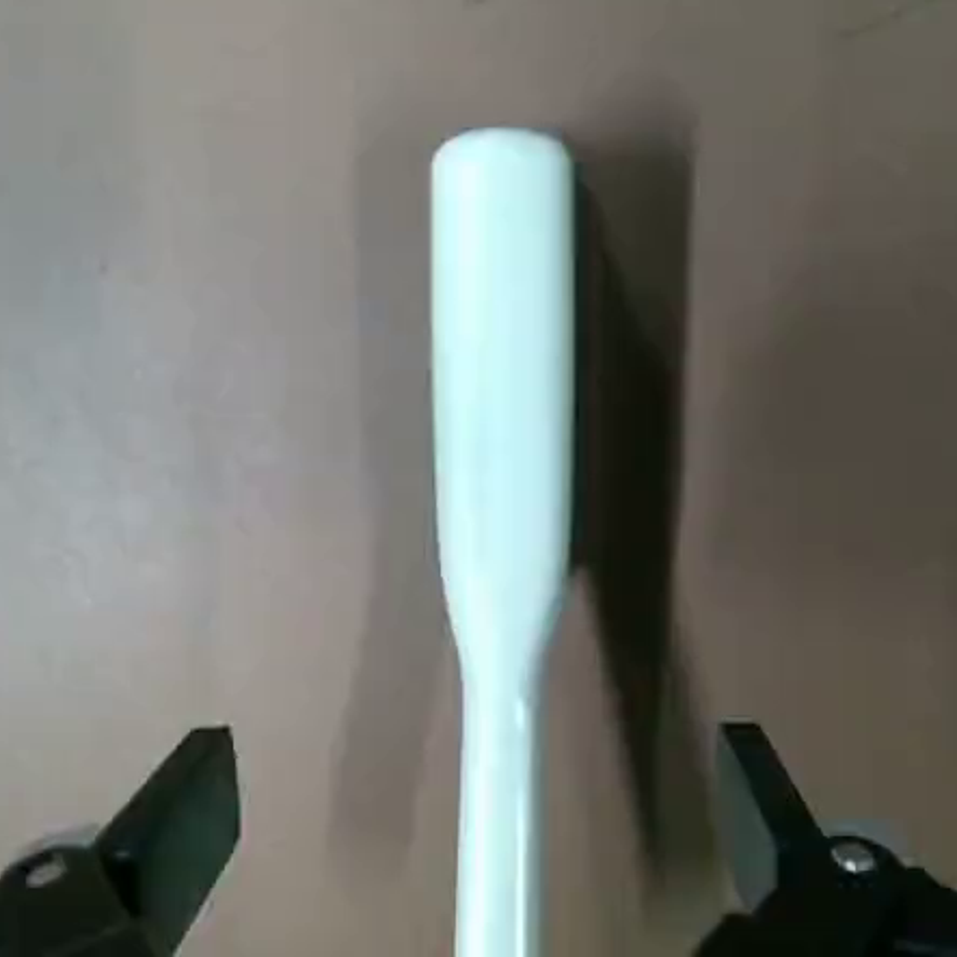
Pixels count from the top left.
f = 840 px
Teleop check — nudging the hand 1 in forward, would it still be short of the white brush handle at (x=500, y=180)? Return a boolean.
True
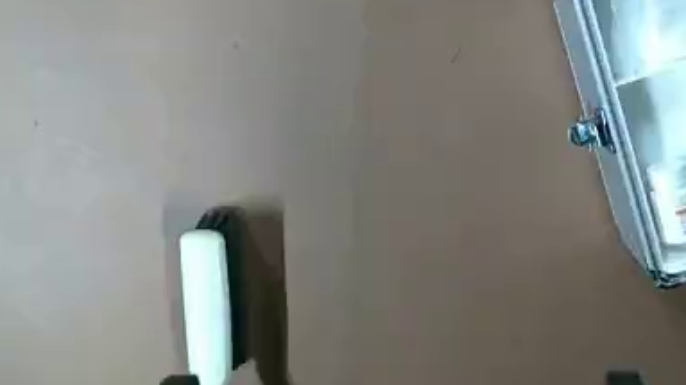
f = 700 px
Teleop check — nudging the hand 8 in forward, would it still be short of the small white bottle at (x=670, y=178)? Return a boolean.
True
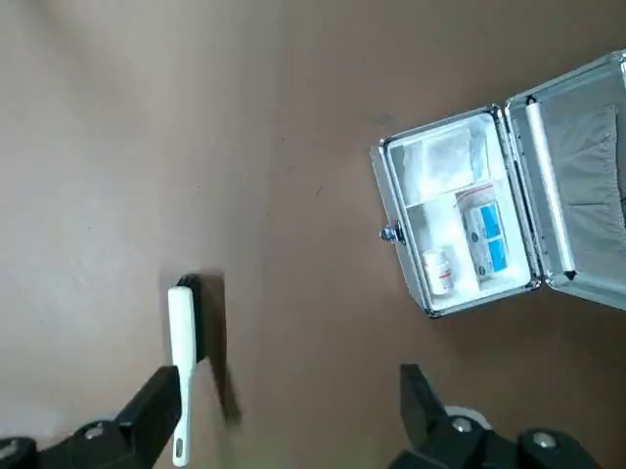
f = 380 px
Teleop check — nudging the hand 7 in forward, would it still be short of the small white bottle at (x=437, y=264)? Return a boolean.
True
